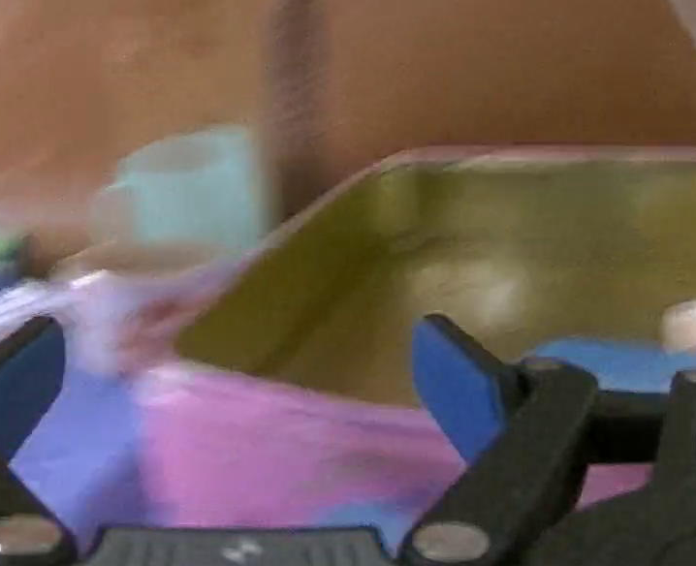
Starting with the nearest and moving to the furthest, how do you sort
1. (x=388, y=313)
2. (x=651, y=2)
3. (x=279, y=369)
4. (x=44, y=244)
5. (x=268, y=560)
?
1. (x=268, y=560)
2. (x=279, y=369)
3. (x=388, y=313)
4. (x=651, y=2)
5. (x=44, y=244)

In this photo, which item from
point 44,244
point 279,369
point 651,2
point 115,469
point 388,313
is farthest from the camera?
point 44,244

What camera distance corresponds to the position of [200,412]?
0.702ft

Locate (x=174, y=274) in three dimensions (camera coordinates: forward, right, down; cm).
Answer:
(35.9, -8.7, -0.3)

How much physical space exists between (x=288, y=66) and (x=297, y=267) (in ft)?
0.65

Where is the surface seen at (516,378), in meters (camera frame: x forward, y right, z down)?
(0.101, 0.024, 0.014)

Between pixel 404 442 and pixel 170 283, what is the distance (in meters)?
0.20

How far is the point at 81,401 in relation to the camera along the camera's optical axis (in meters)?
0.33

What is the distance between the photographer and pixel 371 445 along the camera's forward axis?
0.20 m

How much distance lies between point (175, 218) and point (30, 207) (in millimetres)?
175

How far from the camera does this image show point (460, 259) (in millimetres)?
441

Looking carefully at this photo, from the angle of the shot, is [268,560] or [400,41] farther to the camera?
[400,41]

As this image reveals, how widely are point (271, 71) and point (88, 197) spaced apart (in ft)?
0.58

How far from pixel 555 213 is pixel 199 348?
248 millimetres

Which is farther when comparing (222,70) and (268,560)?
(222,70)

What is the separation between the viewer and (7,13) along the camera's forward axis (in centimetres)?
47.6

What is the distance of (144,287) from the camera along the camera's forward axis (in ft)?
1.15

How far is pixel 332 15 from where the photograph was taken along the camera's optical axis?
0.47m

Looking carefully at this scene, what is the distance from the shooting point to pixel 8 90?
0.50 m

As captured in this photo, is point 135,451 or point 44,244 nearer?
point 135,451

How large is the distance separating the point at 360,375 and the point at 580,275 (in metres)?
0.16

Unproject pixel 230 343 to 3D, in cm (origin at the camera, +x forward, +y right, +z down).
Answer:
(27.8, -4.5, 2.4)

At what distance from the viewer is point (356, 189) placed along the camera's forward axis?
408 mm
